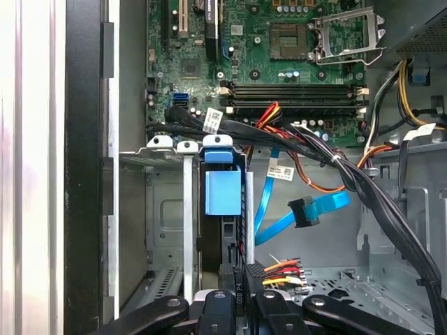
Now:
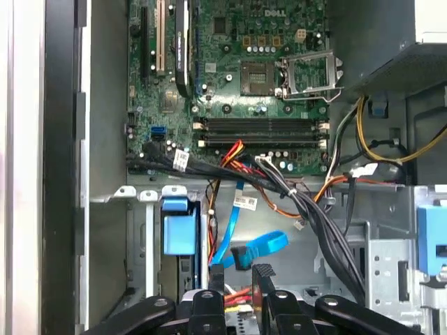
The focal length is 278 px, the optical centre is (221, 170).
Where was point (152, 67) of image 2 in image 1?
[174, 28]
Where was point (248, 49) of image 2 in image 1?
[279, 9]
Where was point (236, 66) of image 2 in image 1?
[264, 28]
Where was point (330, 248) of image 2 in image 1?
[389, 217]
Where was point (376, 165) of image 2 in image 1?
[433, 125]
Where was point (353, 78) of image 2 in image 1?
[398, 35]
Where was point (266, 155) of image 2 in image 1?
[300, 123]
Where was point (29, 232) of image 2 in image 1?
[40, 211]
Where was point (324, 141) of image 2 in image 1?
[363, 107]
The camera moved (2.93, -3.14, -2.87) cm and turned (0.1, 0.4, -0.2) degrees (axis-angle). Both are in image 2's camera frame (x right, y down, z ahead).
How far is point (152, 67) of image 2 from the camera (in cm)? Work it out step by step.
Same point in image 1: (174, 28)
Lens distortion: small
Corrected for the turn = (174, 28) rotated by (-0.1, -0.4, 0.2) degrees = (173, 28)
Parallax in y = 28 - 67 = -39 px
Pixels from centre = 28 - 170 = -142 px
Depth = (focal length * move down - pixels from centre * move ahead) / parallax = (278 * (-3.14) - (-142) * (-2.87)) / (-39) = (-872.92 - 407.54) / (-39) = -1280.46 / (-39) = 32.8 cm
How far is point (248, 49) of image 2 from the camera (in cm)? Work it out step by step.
Same point in image 1: (279, 9)
Lens distortion: small
Corrected for the turn = (279, 9) rotated by (-0.1, -0.4, 0.2) degrees = (277, 10)
Parallax in y = 10 - 49 = -39 px
Pixels from centre = 10 - 170 = -160 px
Depth = (focal length * move down - pixels from centre * move ahead) / parallax = (278 * (-3.14) - (-160) * (-2.87)) / (-39) = (-872.92 - 459.2) / (-39) = -1332.12 / (-39) = 34.2 cm
